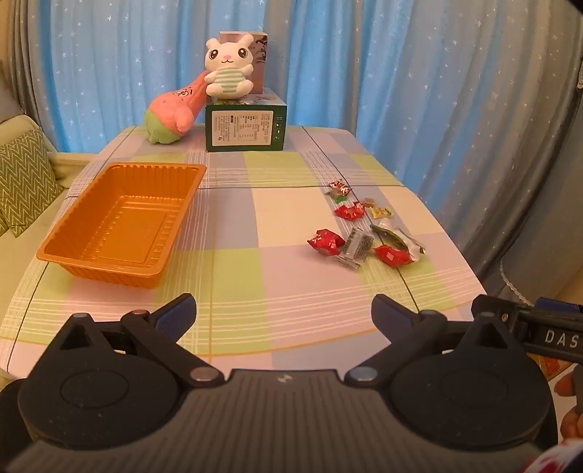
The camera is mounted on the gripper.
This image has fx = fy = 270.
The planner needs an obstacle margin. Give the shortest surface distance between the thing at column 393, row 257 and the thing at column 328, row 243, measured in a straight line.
Roughly 2.1 inches.
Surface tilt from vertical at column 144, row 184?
Roughly 14 deg.
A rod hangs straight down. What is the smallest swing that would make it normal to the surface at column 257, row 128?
Roughly 86 deg.
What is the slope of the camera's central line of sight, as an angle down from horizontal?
Roughly 42 deg.
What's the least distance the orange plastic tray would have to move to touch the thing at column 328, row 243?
Roughly 7.4 inches.
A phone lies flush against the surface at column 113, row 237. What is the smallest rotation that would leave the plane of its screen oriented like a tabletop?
Roughly 1 deg.
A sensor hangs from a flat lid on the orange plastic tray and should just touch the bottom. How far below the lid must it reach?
Roughly 2.6 inches.
